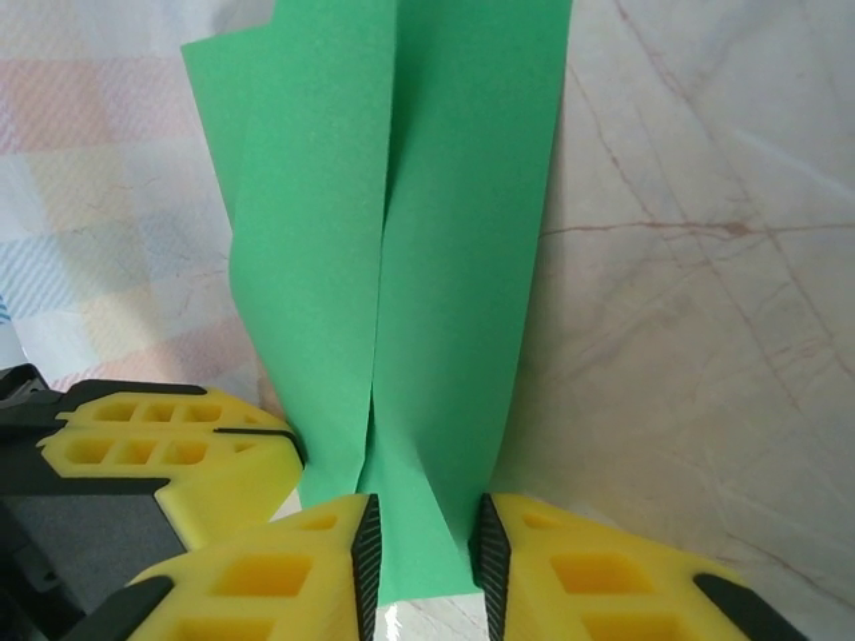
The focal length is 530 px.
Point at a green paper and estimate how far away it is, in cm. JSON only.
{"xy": [478, 79], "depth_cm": 7.1}
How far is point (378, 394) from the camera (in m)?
0.105
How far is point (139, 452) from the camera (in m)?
0.141
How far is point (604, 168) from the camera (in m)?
0.069
